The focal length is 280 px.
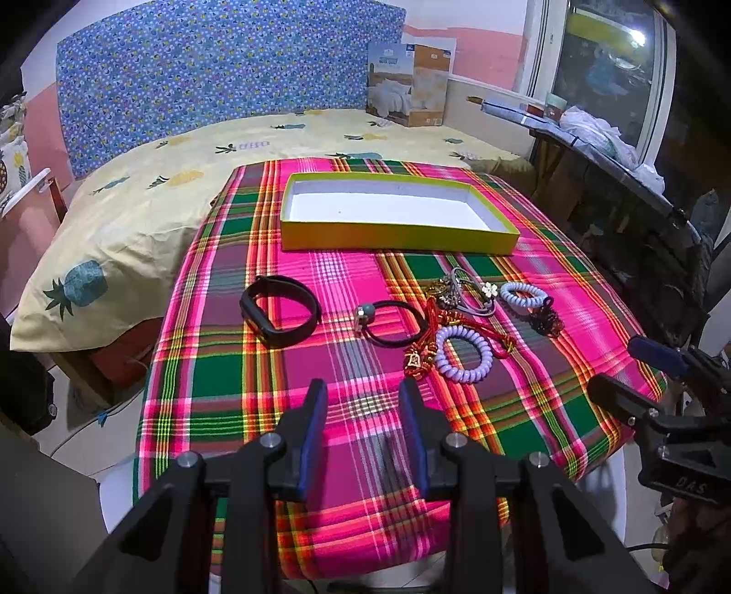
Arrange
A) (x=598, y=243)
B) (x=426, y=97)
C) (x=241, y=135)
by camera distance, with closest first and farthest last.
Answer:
(x=598, y=243) < (x=241, y=135) < (x=426, y=97)

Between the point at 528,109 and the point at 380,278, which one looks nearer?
the point at 380,278

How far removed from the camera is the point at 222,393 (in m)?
0.165

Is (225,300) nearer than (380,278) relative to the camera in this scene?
Yes

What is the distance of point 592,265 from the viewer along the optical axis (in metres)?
0.355

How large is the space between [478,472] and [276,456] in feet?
0.188

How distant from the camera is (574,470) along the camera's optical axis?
5.48 inches

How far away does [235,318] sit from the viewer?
0.688 feet

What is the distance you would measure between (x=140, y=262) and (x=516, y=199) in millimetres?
756

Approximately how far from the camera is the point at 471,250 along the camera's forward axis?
0.305 meters

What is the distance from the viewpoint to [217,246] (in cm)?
27.0

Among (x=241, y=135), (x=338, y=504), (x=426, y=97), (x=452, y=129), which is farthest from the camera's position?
(x=452, y=129)

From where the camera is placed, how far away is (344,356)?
0.654 ft

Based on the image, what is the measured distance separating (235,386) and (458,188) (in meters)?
0.410

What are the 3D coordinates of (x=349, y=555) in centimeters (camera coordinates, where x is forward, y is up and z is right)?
(10.8, -12.8, -0.6)

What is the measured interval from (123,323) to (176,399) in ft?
1.665

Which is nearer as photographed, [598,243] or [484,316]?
[484,316]

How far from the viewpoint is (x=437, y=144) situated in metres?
1.027

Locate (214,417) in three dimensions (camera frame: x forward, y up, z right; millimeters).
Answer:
(152, -65, -93)

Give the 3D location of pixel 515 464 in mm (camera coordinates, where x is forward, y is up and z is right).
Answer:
(69, -47, 48)

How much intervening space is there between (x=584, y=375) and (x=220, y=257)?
37.8 cm

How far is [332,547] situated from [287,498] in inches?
3.42

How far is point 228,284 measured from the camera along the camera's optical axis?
0.769 feet
